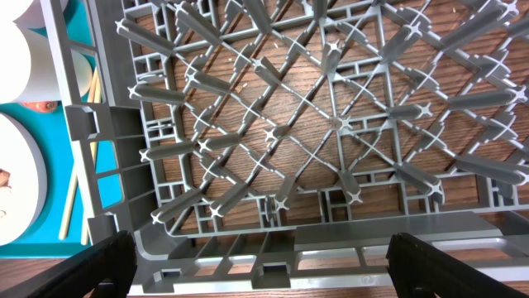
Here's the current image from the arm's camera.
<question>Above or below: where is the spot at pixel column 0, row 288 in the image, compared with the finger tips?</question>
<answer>below</answer>
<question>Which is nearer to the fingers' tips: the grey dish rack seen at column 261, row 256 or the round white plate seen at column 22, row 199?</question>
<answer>grey dish rack</answer>
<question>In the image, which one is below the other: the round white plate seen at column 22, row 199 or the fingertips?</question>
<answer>the fingertips</answer>
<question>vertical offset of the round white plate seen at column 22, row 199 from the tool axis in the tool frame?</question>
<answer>down by 13.8 cm</answer>
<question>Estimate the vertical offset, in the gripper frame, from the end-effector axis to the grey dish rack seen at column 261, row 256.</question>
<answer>down by 11.7 cm</answer>
